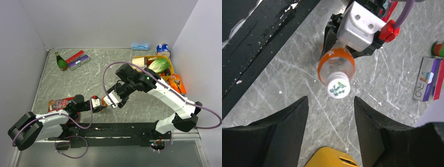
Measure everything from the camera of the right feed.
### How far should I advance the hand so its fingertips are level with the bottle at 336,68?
5.7 cm

